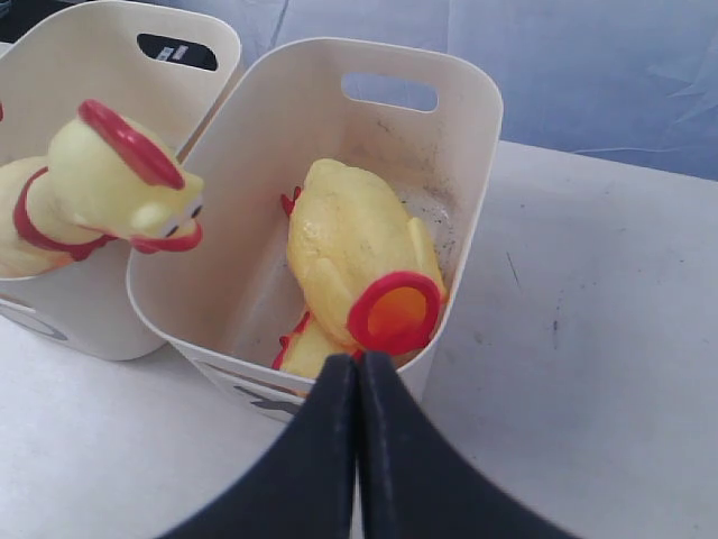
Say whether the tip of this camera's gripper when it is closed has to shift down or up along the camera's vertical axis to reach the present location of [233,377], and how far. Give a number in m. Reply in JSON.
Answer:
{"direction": "down", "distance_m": 0.041}

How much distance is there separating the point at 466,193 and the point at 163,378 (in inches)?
10.47

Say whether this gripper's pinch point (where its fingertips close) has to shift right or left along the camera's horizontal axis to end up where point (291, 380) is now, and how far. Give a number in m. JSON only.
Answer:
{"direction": "left", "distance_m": 0.030}

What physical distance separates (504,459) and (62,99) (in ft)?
1.42

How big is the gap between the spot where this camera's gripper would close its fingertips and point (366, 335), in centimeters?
15.8

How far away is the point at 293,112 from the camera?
1.393 feet

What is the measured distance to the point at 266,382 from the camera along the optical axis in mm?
284

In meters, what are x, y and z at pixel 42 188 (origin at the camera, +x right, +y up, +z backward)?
(-0.153, 0.029, -0.272)

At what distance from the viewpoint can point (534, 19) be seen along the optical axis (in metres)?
0.54

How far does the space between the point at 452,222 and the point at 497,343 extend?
0.11m

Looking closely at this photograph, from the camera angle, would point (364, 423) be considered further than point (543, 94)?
No

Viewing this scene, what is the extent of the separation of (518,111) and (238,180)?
375 millimetres

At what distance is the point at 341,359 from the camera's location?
0.11m

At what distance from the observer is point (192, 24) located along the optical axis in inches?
16.37

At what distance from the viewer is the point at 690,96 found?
0.54 meters

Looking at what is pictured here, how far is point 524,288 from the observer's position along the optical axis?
430mm

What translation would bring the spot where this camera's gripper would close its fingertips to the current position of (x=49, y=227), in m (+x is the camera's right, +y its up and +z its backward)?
(-0.150, 0.041, -0.154)

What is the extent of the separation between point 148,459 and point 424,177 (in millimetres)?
299

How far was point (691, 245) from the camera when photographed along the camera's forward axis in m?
0.44

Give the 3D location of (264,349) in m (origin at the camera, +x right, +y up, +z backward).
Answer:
(-0.069, -0.076, -0.411)

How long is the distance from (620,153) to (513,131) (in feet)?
0.39

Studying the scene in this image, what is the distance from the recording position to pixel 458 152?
420 millimetres

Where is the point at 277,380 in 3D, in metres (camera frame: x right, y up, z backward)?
(-0.038, -0.064, -0.268)

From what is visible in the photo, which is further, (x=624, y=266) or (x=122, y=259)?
(x=624, y=266)

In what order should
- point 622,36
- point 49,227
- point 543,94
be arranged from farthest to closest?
1. point 543,94
2. point 622,36
3. point 49,227

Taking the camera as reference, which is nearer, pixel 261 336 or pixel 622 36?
pixel 261 336

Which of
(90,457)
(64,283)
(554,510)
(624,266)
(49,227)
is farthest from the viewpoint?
(624,266)
